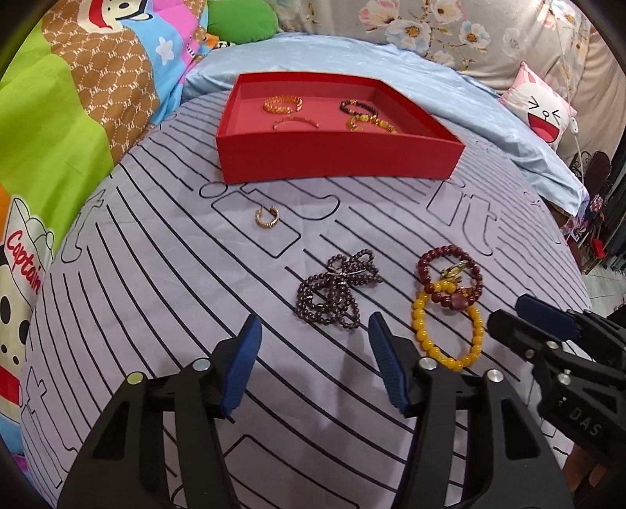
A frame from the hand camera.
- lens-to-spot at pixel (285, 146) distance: 17.4 cm.
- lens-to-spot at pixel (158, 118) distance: 30.1 cm.
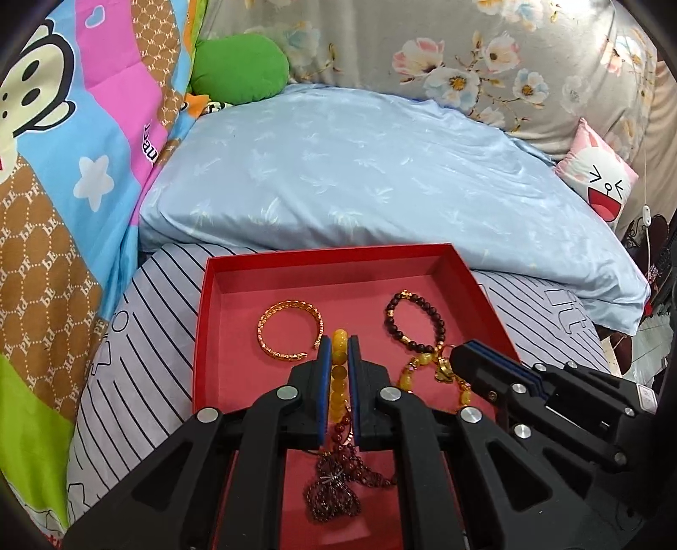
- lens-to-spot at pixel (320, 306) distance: 23.9 cm.
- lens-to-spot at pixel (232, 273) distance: 21.8 cm.
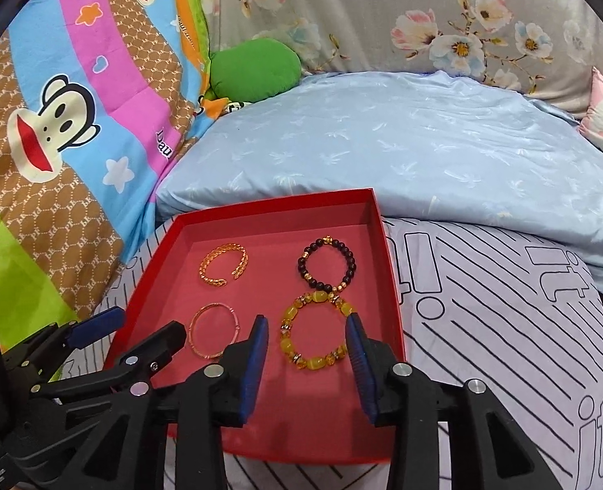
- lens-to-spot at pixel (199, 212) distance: 29.2 cm.
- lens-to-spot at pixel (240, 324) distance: 22.2 cm.
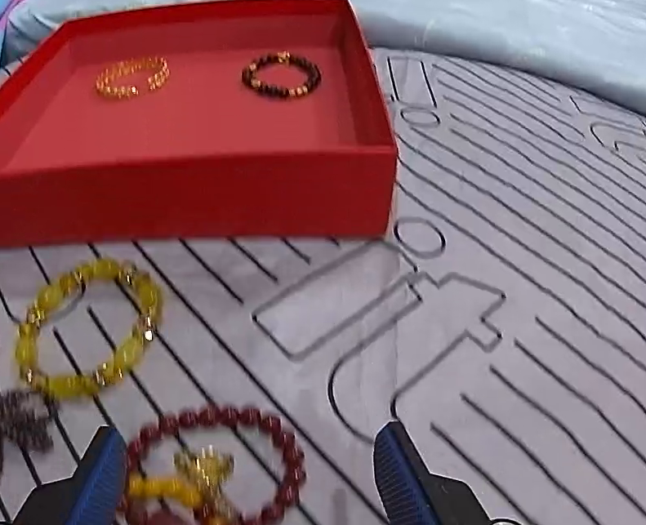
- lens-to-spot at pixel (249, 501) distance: 15.6 cm.
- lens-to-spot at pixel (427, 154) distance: 29.5 cm.
